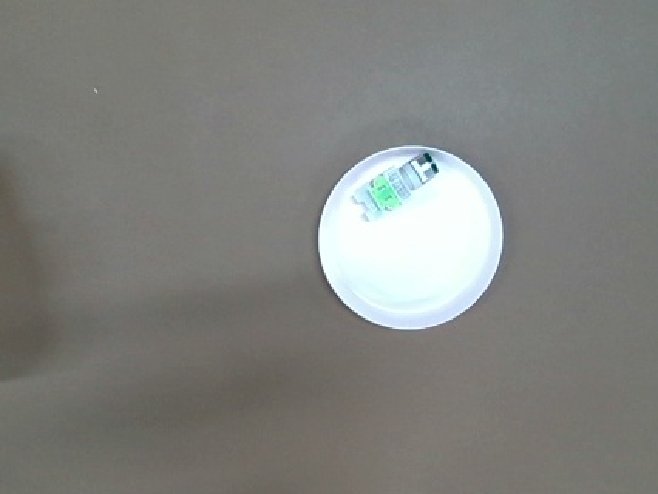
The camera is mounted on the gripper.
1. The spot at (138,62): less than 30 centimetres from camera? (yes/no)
No
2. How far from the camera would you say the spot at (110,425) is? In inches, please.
25.4 inches
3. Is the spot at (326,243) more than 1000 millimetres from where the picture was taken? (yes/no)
No
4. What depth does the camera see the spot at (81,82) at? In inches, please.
24.0 inches
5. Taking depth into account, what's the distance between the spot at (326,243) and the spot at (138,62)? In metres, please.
0.259 metres
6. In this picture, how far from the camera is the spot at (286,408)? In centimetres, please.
63.9 centimetres
